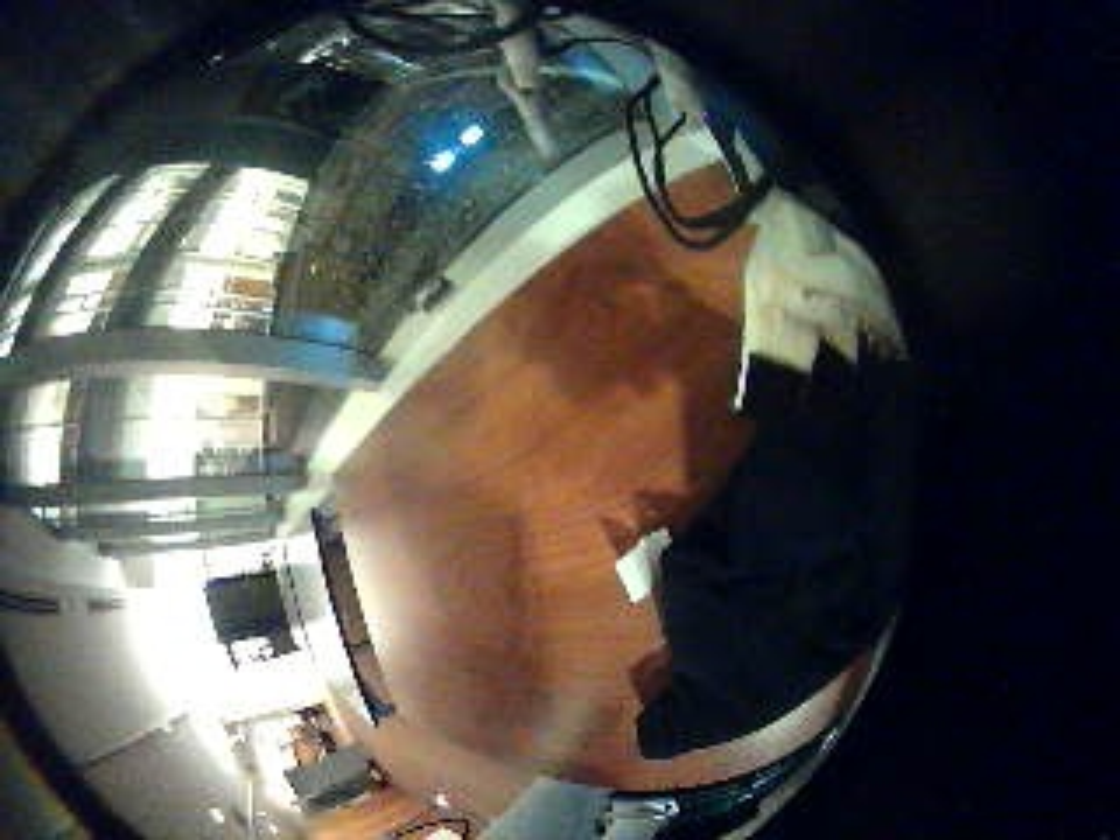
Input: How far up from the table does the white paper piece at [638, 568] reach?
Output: 3.3 cm
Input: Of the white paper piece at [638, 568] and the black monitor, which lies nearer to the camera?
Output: The white paper piece
